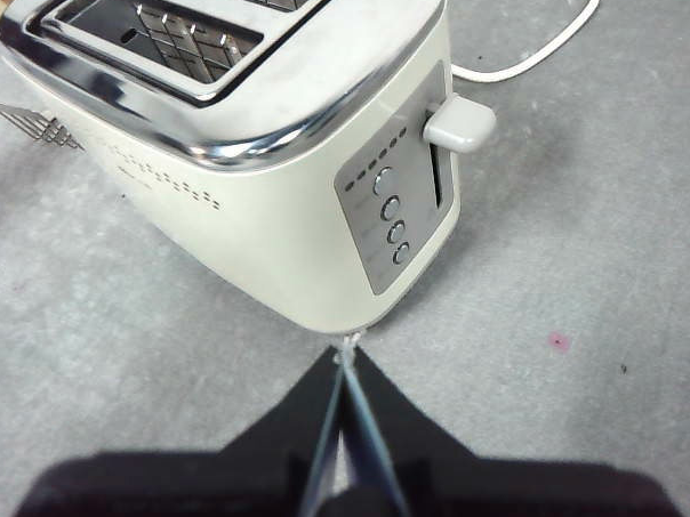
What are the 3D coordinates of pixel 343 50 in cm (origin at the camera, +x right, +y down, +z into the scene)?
(-0.1, -8.7, 21.4)

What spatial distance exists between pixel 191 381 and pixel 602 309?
27.3 centimetres

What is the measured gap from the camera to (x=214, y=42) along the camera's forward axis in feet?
0.865

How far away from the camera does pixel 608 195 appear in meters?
0.359

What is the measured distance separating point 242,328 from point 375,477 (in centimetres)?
29.4

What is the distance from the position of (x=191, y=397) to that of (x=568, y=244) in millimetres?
274

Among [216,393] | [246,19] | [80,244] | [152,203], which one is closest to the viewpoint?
[246,19]

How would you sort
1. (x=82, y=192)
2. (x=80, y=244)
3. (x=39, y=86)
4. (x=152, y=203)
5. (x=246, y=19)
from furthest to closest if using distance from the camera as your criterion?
(x=82, y=192) > (x=80, y=244) > (x=152, y=203) > (x=39, y=86) > (x=246, y=19)

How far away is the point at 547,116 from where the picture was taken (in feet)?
1.347

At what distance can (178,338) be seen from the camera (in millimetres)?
379

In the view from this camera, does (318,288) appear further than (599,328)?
No

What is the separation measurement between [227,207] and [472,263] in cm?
19.1

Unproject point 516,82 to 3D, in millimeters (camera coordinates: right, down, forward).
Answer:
(147, -151, 439)

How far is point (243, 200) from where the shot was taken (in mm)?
218

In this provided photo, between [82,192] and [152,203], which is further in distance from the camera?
[82,192]

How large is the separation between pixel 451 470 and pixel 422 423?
3.4 centimetres

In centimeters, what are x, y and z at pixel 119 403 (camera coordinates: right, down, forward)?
(-15.6, 10.0, 36.1)

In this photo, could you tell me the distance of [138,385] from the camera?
365mm

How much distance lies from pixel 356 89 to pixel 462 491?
178mm

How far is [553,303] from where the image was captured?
1.072 feet

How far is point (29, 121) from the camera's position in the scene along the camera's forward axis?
0.553 metres

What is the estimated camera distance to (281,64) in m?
0.216

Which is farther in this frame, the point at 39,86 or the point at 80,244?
the point at 80,244
